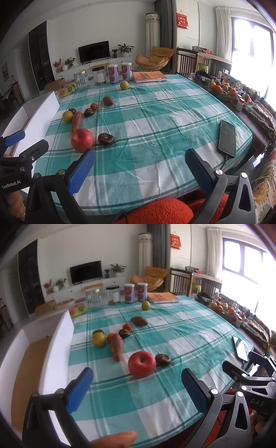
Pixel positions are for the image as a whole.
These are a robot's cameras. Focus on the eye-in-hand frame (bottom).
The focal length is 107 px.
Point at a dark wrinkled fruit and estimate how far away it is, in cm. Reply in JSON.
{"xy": [162, 360], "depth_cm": 27.5}
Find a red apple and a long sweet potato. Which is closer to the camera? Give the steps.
Red apple: at (141, 364), depth ≈ 23.5 cm
Long sweet potato: at (116, 348), depth ≈ 30.7 cm
Depths: 23.5 < 30.7
Closer to the camera: red apple
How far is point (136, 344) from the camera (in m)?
0.361
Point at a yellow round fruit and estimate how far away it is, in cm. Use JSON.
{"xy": [98, 339], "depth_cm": 32.8}
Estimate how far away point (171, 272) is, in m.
2.085
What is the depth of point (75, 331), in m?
0.422
